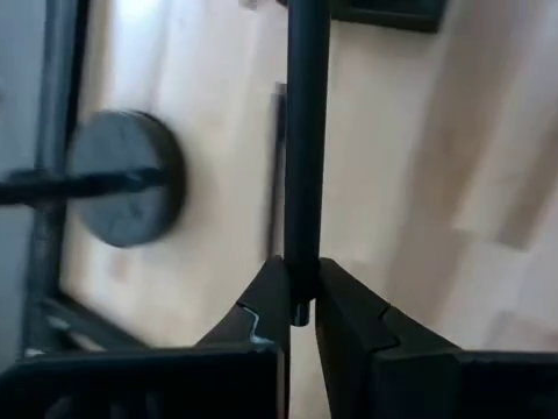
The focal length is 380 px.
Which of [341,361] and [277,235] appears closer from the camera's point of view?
[341,361]

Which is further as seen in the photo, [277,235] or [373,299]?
[277,235]

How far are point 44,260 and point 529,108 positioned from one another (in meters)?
0.477

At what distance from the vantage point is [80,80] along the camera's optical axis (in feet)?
1.231

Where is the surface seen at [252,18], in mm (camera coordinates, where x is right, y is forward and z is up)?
(-20, 290, 147)

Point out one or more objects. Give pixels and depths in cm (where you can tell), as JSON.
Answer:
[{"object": "dark pen", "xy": [302, 139], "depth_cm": 8.9}, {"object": "short stub", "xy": [300, 314]}]

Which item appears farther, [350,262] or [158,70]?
[158,70]

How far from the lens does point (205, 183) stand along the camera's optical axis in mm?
331

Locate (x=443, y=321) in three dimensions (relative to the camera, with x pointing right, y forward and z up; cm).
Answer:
(11.4, 25.9, -7.8)

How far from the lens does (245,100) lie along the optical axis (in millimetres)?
302

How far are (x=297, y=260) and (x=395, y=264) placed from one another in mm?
190

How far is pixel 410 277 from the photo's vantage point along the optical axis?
26.4cm

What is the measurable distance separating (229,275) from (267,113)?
0.467 feet

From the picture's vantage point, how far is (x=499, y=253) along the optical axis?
23.8 cm

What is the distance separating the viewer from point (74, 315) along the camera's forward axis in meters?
0.413

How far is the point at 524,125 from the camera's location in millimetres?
223

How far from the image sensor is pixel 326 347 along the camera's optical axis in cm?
8.4

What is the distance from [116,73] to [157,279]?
7.96 inches
